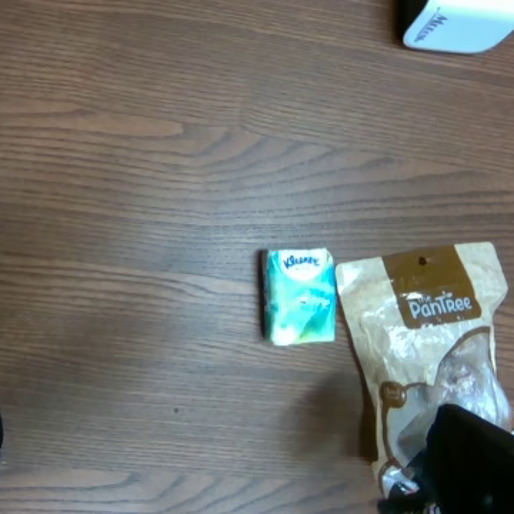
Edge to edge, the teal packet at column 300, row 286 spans 2.2 inches.
